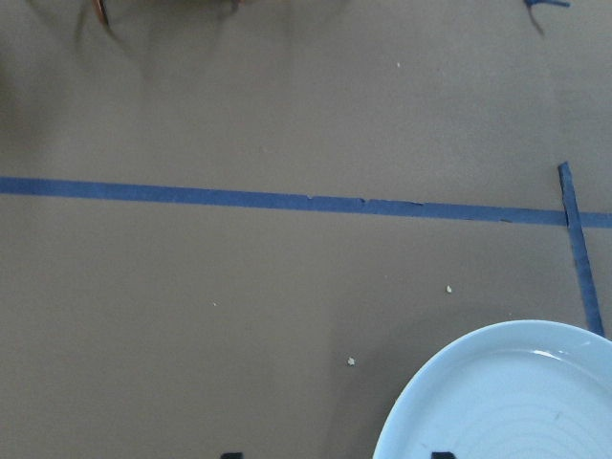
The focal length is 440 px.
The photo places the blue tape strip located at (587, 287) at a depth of 26.1 centimeters.
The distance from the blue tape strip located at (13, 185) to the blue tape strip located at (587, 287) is 32.4 centimeters.
